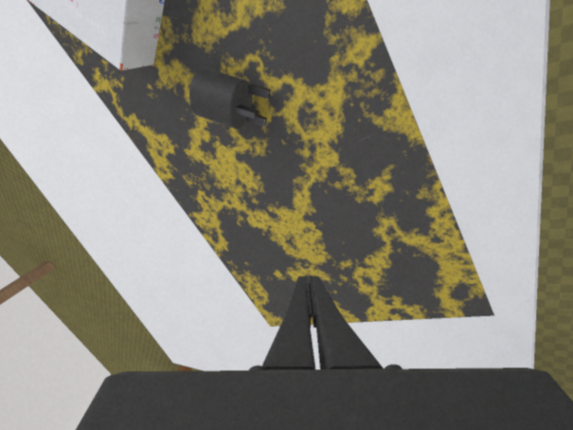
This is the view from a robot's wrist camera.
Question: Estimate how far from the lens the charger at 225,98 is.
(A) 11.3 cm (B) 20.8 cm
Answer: (B)

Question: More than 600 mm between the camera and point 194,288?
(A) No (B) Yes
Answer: (A)

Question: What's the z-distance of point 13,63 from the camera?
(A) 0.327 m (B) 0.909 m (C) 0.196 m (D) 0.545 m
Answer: (A)

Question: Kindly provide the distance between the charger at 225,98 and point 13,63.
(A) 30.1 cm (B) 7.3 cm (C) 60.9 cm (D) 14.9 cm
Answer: (A)

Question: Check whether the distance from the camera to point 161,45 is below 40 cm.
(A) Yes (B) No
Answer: (A)

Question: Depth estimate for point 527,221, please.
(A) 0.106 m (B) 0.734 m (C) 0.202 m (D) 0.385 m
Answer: (C)

